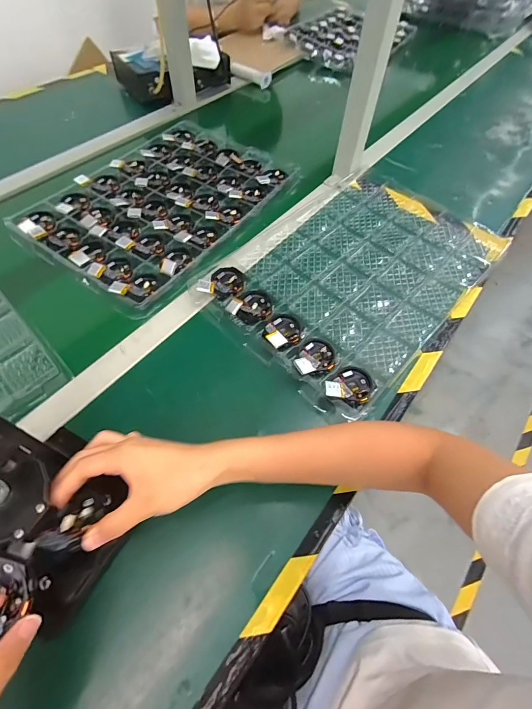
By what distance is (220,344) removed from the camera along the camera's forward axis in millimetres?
451

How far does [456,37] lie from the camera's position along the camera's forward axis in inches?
47.11

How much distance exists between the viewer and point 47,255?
20.55 inches

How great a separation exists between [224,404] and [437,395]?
110.2 cm

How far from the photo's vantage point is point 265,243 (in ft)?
1.86

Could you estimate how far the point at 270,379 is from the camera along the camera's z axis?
0.42 m

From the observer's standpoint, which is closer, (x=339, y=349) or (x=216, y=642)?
(x=216, y=642)

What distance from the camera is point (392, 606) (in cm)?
43.8

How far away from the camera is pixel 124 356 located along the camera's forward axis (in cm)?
44.6

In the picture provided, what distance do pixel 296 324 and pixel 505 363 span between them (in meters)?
1.27

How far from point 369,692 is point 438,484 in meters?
0.21

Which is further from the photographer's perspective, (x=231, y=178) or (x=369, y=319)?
(x=231, y=178)

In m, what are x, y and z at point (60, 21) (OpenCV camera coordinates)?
(-1.021, -1.651, 1.703)

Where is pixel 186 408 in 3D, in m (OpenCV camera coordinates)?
(-0.093, 0.063, 0.398)

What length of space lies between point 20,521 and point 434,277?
590 millimetres

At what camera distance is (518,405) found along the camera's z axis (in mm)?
1273

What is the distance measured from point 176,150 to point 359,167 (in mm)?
367

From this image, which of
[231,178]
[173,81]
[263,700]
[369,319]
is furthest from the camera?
[173,81]

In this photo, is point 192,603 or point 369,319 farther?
point 369,319

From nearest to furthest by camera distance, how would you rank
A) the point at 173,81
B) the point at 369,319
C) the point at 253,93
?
1. the point at 369,319
2. the point at 173,81
3. the point at 253,93

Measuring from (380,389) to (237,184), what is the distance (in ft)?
1.54

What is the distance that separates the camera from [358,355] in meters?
0.45

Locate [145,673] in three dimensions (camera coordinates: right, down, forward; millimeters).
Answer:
(-100, 265, 285)
